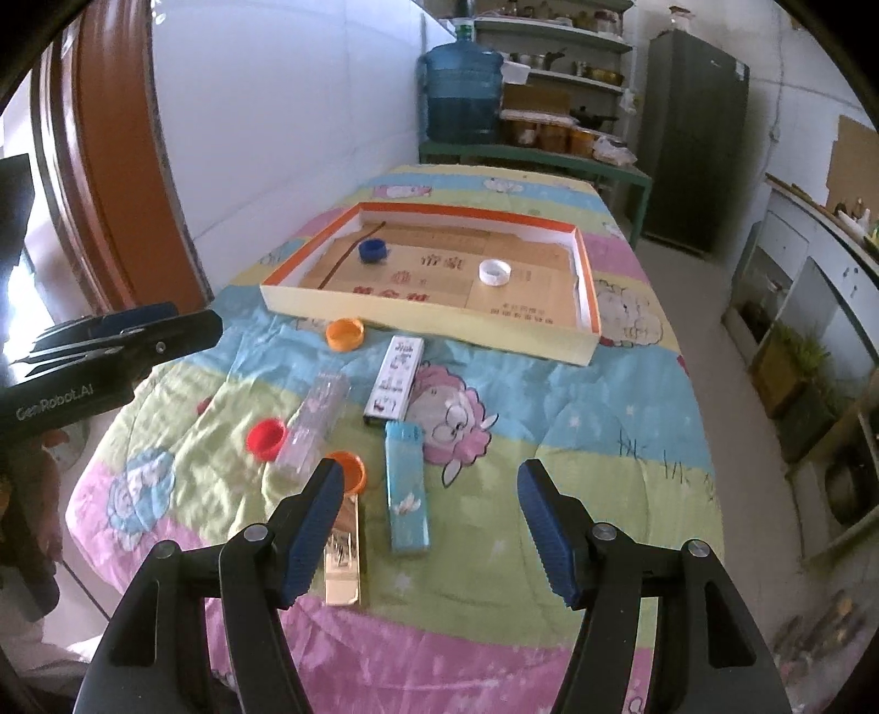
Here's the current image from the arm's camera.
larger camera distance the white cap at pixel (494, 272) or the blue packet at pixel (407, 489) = The white cap
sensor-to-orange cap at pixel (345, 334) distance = 272 millimetres
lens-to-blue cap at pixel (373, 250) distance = 357 millimetres
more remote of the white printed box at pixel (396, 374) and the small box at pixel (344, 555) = The white printed box
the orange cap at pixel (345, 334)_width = 33 millimetres
